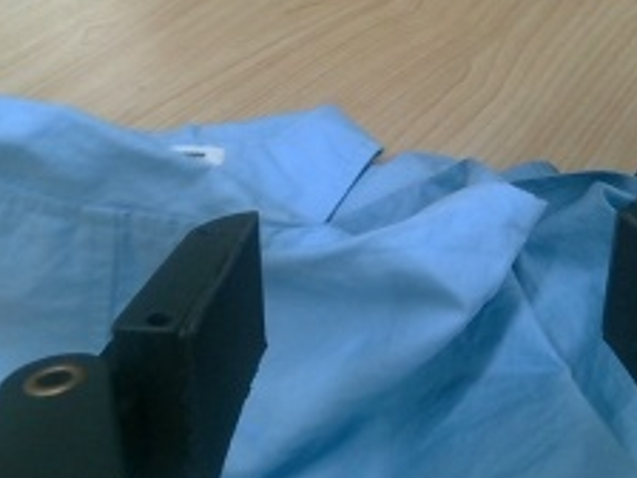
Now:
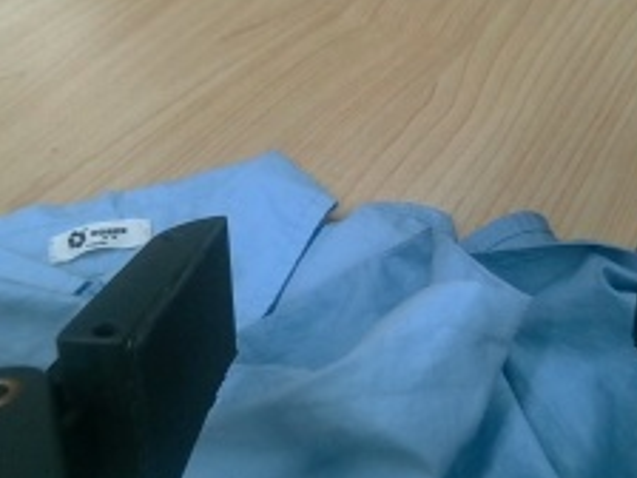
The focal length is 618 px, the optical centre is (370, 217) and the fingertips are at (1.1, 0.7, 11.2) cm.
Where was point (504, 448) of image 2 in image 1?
[514, 327]
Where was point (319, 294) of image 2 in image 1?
[368, 210]
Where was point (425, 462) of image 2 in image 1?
[460, 301]
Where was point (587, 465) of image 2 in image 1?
[577, 346]
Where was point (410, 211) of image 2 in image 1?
[445, 160]
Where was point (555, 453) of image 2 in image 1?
[554, 336]
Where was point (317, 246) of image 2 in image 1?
[365, 179]
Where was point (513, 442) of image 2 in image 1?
[521, 324]
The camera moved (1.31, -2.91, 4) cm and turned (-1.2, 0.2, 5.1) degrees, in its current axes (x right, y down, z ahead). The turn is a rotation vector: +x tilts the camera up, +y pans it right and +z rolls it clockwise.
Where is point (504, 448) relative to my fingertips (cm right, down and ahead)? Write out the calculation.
Same point in image 1: (514, 327)
Lens distortion: small
Without the rotation = (514, 327) rotated by (1.2, -0.2, -5.1) degrees = (520, 301)
Disparity in y = 301 - 448 = -147 px
Pixels from centre = 301 - 217 = 84 px
Depth = (focal length * move down - pixels from centre * move ahead) / disparity = (618 * (-2.91) - 84 * 4) / (-147) = (-1798.38 - 336) / (-147) = -2134.38 / (-147) = 14.5 cm
Right of the camera = (x - centre x) * depth / focal length = (504 - 370) * 14.5 / 618 = 3.1 cm
Down from the camera = (y - centre y) * depth / focal length = (448 - 217) * 14.5 / 618 = 5.4 cm
Offset = (right, down, depth) - fingertips = (3.1, 5.4, 14.5) - (1.1, 0.7, 11.2) = (2.0, 4.7, 3.3) cm
Between the fingers? no
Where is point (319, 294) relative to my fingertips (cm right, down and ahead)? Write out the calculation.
Same point in image 1: (368, 210)
Lens distortion: small
Without the rotation = (368, 210) rotated by (1.2, -0.2, -5.1) degrees = (365, 197)
Disparity in y = 197 - 294 = -97 px
Pixels from centre = 197 - 217 = -20 px
Depth = (focal length * move down - pixels from centre * move ahead) / disparity = (618 * (-2.91) - (-20) * 4) / (-97) = (-1798.38 - (-80)) / (-97) = -1718.38 / (-97) = 17.7 cm
Right of the camera = (x - centre x) * depth / focal length = (319 - 370) * 17.7 / 618 = -1.5 cm
Down from the camera = (y - centre y) * depth / focal length = (294 - 217) * 17.7 / 618 = 2.2 cm
Offset = (right, down, depth) - fingertips = (-1.5, 2.2, 17.7) - (1.1, 0.7, 11.2) = (-2.6, 1.5, 6.5) cm
Between the fingers? no
